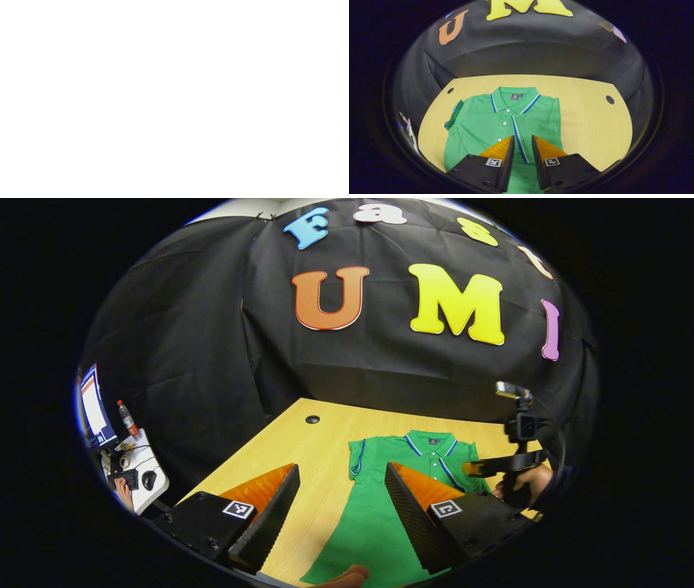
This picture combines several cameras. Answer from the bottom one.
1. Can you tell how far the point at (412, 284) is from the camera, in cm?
about 46.1 centimetres
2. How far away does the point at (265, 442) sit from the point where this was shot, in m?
about 0.474 metres
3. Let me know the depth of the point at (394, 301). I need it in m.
about 0.505 metres
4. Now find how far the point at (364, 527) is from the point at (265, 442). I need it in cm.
about 38.7 centimetres
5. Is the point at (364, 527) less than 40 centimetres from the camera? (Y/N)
Y
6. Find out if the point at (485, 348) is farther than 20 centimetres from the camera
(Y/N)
Y
